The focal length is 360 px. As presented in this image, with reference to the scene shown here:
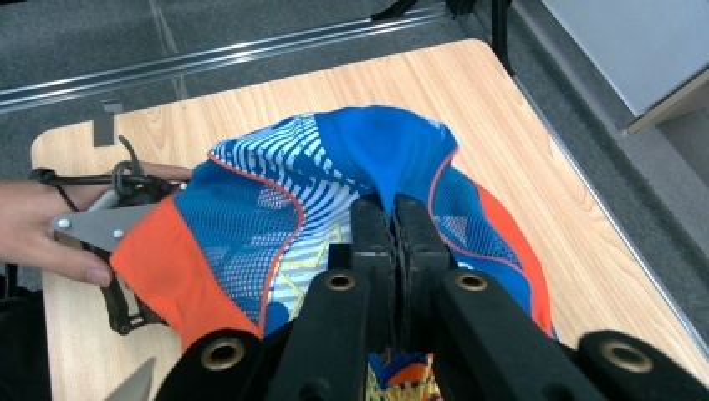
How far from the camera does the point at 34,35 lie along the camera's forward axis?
1186mm

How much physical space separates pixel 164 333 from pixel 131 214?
151 mm

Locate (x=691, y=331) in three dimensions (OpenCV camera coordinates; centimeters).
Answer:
(97.6, 37.6, 104.2)

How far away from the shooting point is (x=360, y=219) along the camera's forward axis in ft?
0.32

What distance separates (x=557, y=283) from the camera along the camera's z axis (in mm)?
398

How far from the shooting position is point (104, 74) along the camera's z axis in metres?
1.15

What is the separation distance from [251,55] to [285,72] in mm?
132

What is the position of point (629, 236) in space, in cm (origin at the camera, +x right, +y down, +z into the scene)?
(88.2, 11.2, 114.7)

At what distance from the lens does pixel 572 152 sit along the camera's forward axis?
4.136 ft

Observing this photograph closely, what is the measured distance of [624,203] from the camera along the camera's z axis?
3.926ft

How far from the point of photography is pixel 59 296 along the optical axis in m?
0.33

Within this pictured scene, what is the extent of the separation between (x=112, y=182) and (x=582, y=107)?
154.6cm

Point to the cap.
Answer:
[335,182]

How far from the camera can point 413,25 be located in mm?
1445

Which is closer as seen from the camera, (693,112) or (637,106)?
(637,106)

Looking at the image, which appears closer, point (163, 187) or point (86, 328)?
point (163, 187)

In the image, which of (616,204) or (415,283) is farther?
(616,204)

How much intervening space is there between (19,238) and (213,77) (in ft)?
3.64
